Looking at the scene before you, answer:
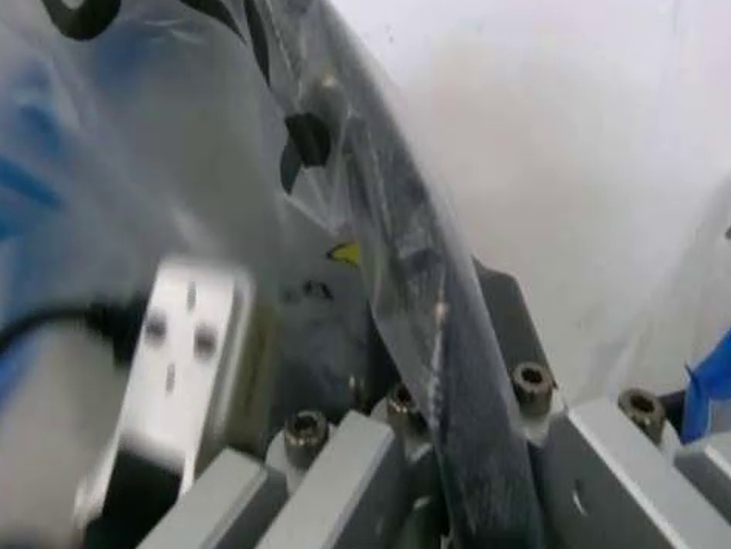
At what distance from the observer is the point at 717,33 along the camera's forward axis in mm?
367

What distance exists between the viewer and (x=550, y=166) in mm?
404

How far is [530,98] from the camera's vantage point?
0.381 m

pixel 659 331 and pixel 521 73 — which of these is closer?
pixel 521 73

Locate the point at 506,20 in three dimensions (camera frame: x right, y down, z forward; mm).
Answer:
(102, -138, 358)

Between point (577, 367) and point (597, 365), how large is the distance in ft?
0.066

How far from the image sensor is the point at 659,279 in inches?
17.90

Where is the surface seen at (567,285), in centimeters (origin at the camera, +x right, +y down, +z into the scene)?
(18.5, 0.7, 45.4)

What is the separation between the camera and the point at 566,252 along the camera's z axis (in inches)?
17.28

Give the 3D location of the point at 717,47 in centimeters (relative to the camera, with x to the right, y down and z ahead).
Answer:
(26.9, -13.0, 37.1)

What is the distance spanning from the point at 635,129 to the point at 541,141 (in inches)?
3.02

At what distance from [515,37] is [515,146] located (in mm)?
64

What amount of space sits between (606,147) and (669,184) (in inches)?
2.67

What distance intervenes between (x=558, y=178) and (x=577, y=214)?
1.30 inches

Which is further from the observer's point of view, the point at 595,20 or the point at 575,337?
the point at 575,337

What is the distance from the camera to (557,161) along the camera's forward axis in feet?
1.322

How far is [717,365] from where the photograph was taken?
1.272 ft

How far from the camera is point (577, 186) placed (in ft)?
1.353

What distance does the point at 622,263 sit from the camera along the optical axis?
0.447m

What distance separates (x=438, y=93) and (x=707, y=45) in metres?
0.207
